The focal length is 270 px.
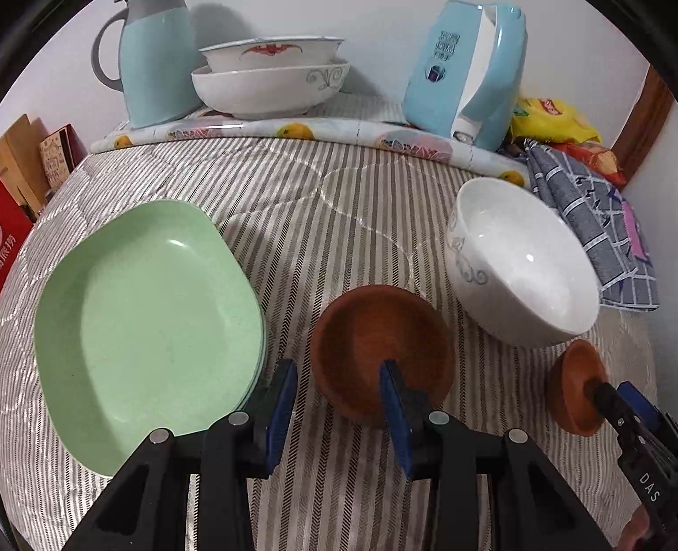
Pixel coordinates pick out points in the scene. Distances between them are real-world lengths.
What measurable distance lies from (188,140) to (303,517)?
1.206 ft

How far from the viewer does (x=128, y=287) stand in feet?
0.437

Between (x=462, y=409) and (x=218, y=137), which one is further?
(x=218, y=137)

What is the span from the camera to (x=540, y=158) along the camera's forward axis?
0.715 feet

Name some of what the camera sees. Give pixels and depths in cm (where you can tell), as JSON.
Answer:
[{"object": "light-blue jug", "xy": [155, 58]}, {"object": "green plate", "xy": [144, 314], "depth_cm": 12.9}, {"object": "white bowl", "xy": [526, 265], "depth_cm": 17.5}, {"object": "blue kettle", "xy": [470, 71]}]

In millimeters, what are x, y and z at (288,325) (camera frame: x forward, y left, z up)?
(154, 30, -29)

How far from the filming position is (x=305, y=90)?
231 millimetres

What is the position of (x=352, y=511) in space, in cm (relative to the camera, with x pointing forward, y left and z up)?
(10.0, -0.7, -12.0)

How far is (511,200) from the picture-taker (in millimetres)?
171

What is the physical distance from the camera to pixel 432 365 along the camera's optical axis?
0.420 feet

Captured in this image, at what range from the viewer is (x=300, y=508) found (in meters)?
0.099

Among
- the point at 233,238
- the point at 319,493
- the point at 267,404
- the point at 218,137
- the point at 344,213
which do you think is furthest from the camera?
the point at 218,137

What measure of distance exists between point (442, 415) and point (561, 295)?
150mm

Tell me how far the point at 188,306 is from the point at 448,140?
0.921 feet

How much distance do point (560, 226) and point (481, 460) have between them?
189mm

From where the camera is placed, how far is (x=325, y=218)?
203mm

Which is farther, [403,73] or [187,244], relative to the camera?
[403,73]

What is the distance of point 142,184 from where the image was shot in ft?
0.710
